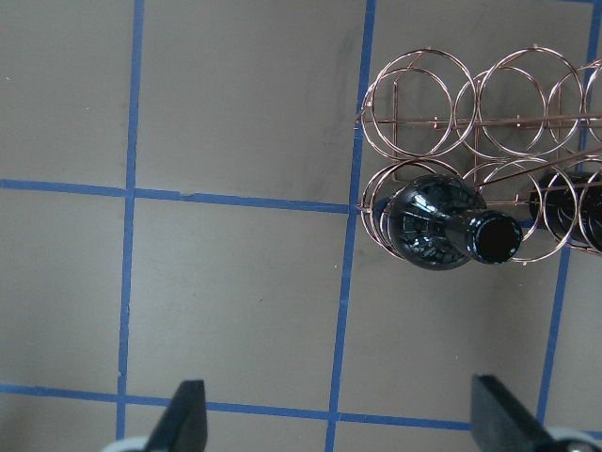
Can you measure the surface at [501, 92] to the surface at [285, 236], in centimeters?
27.9 cm

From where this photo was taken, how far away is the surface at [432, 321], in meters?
0.489 m

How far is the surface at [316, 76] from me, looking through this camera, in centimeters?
46.2 cm

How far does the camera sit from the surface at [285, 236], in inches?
18.9 in

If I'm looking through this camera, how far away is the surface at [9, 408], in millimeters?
505 mm

